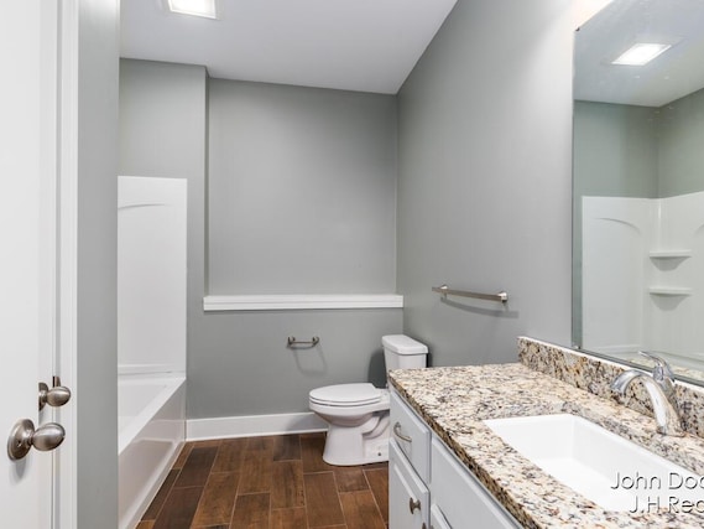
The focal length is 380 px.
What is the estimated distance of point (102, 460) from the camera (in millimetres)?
1089

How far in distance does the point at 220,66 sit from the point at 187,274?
145 cm

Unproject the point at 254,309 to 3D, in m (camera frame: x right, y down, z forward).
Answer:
(-0.70, 0.32, 2.77)

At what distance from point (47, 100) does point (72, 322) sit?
19.1 inches

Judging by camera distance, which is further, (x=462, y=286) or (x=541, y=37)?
(x=462, y=286)

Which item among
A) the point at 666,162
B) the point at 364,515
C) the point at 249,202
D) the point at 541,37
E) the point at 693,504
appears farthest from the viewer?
the point at 249,202

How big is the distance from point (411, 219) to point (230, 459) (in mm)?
1964

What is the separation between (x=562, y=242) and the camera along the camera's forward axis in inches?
51.1

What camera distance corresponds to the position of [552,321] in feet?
4.36

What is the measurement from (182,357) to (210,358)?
0.61 ft

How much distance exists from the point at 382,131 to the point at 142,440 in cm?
260

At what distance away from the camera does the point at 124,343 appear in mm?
2575

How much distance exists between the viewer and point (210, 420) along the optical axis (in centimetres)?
270

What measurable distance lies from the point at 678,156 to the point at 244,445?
272cm

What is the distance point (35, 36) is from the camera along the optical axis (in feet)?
2.47

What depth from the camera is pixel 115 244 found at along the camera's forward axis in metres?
1.20

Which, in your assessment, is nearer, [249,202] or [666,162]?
[666,162]

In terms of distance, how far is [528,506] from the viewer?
0.59 meters

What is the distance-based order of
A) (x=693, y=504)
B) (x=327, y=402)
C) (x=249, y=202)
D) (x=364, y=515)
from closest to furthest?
(x=693, y=504), (x=364, y=515), (x=327, y=402), (x=249, y=202)

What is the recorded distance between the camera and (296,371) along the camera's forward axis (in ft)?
9.35

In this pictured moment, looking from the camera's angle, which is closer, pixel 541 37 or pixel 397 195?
pixel 541 37

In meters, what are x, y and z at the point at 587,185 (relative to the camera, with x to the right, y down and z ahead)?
(0.73, -0.25, 1.19)

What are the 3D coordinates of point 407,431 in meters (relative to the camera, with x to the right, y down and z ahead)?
(0.17, 0.50, 1.14)
